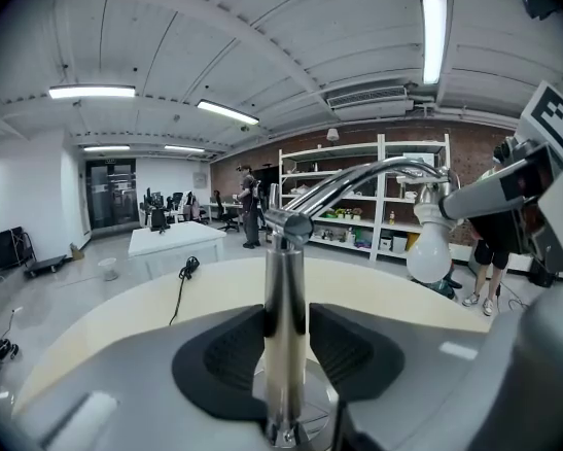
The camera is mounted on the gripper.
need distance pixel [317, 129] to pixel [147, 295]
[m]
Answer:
3.89 meters
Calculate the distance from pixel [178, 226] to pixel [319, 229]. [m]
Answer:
2.62 meters
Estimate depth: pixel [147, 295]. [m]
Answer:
0.35 meters
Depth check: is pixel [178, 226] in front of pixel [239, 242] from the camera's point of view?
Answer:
yes
